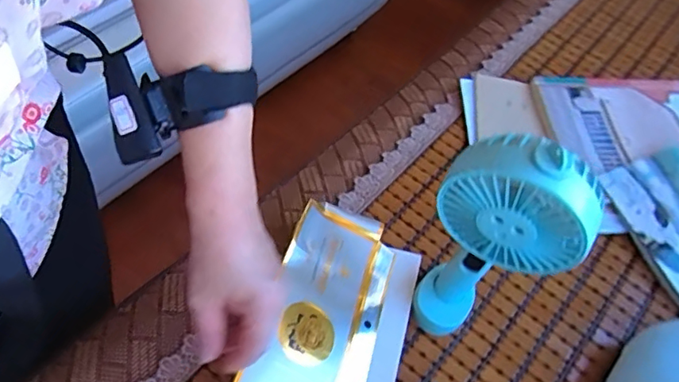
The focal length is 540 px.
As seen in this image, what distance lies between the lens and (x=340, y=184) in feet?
2.03

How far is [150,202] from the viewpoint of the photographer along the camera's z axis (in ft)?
4.32

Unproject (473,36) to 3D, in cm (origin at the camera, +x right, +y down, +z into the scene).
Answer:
(19.6, -22.9, 83.0)

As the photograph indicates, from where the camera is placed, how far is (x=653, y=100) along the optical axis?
732mm

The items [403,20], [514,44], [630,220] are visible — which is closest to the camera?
[630,220]

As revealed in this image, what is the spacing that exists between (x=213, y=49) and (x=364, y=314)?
0.973ft

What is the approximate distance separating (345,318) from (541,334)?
199 mm

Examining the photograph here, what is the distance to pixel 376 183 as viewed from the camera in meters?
0.61

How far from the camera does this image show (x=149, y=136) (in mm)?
354

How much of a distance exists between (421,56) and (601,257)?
1.13 metres

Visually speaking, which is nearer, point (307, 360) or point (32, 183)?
point (32, 183)

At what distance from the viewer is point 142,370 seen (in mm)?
463

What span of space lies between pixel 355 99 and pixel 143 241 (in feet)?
2.27

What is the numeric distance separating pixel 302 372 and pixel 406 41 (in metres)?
1.42

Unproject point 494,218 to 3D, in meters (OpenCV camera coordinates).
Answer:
(0.107, 0.019, 0.388)

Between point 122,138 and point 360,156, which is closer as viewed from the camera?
point 122,138

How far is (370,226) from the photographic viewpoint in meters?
0.56

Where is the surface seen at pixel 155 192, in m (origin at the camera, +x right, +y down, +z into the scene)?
(-0.469, 0.004, 1.325)

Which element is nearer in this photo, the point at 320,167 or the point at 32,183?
the point at 32,183

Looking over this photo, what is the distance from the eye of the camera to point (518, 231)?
38.5cm

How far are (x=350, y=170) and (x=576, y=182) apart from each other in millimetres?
309

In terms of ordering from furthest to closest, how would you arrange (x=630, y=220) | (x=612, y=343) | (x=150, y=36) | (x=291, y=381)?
(x=630, y=220), (x=612, y=343), (x=291, y=381), (x=150, y=36)

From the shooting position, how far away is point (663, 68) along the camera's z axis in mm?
805
